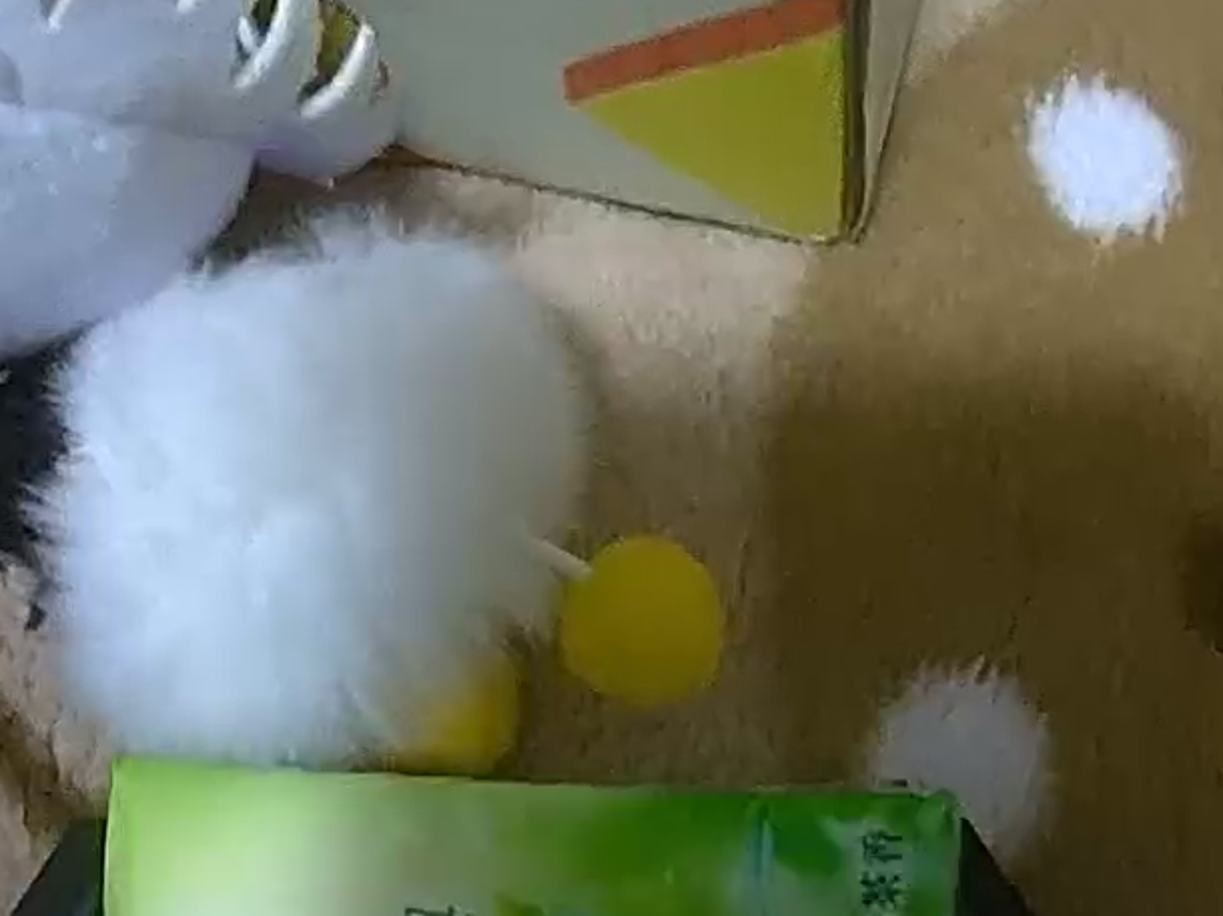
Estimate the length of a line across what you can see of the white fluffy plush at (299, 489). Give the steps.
Real size ≈ 4.7 cm
Opposite edges: (55, 467), (576, 516)
Apparent size = sqrt((576 - 55)^2 + (516 - 467)^2) = 523 px
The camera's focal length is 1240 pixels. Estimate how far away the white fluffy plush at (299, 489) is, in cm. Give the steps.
Distance from the camera = focal length * real size / apparent size = 1240 * 4.7 / 523 = 11.1 cm
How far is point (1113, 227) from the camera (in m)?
0.13
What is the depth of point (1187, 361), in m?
0.12
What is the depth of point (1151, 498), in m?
0.12
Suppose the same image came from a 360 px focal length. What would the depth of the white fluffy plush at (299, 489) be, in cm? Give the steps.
Distance from the camera = focal length * real size / apparent size = 360 * 4.7 / 523 = 3.2 cm
